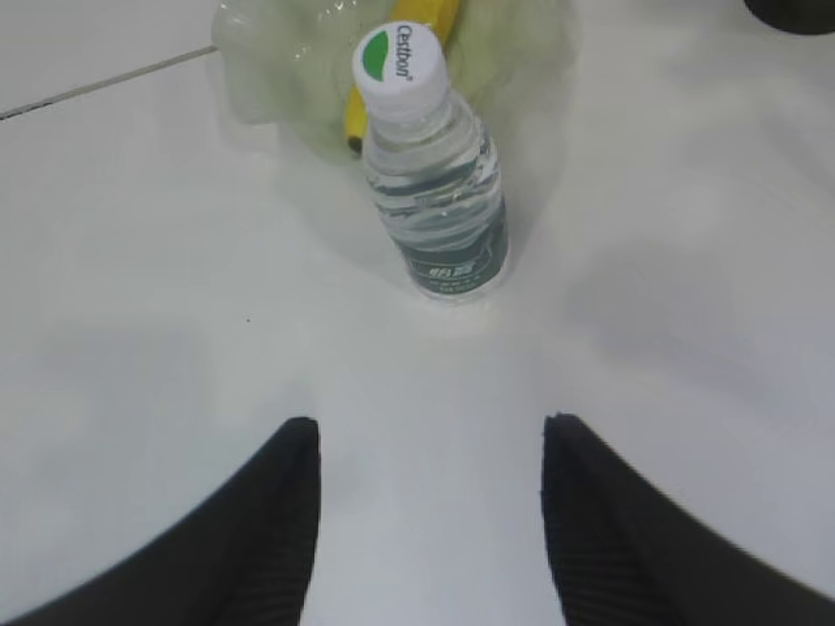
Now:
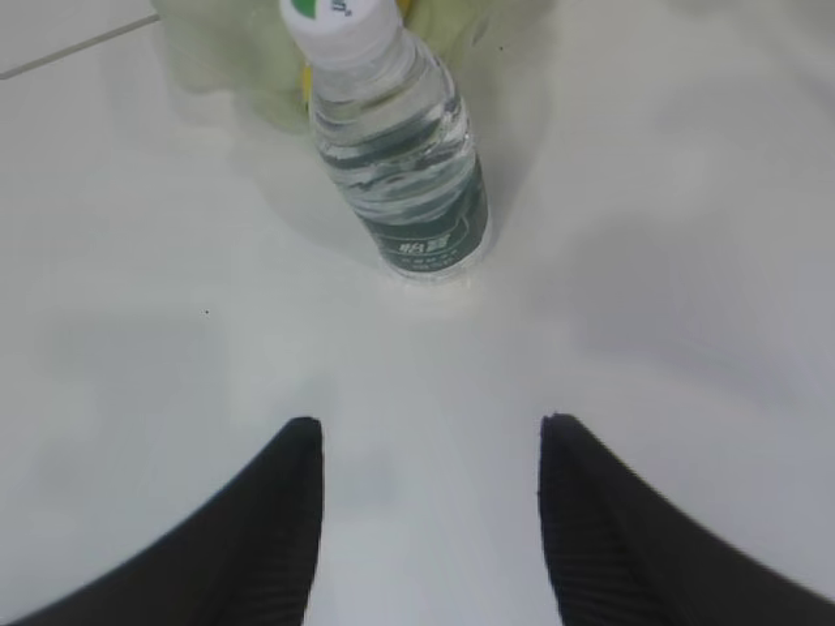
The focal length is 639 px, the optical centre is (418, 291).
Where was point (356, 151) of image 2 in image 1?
[402, 187]
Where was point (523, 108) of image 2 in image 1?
[543, 150]
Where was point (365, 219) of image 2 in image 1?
[402, 245]
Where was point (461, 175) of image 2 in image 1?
[488, 210]
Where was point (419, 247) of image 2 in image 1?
[447, 271]
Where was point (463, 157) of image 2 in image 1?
[492, 194]
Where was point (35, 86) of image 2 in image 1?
[97, 107]
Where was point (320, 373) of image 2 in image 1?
[349, 380]
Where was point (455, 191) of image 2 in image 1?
[483, 223]
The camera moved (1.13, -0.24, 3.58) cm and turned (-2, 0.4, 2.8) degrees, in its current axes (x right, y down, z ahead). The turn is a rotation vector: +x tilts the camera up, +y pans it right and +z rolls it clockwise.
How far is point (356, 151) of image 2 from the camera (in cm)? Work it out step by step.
In image 1: (402, 187)
Lens distortion: small
With the camera's turn undone = (402, 187) rotated by (2, -0.4, -2.8) degrees = (392, 165)
Parallax in x = 392 - 356 = 36 px
Pixels from centre = 392 - 418 = -26 px
Depth = (focal length * move right - pixels from centre * move ahead) / parallax = (639 * 1.13 - (-26) * 3.58) / 36 = (722.07 - (-93.08)) / 36 = 815.15 / 36 = 22.6 cm
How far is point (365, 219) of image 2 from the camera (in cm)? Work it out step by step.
In image 1: (402, 245)
Lens distortion: small
With the camera's turn undone = (402, 245) rotated by (2, -0.4, -2.8) degrees = (395, 223)
Parallax in x = 395 - 365 = 30 px
Pixels from centre = 395 - 418 = -23 px
Depth = (focal length * move right - pixels from centre * move ahead) / parallax = (639 * 1.13 - (-23) * 3.58) / 30 = (722.07 - (-82.34)) / 30 = 804.41 / 30 = 26.8 cm
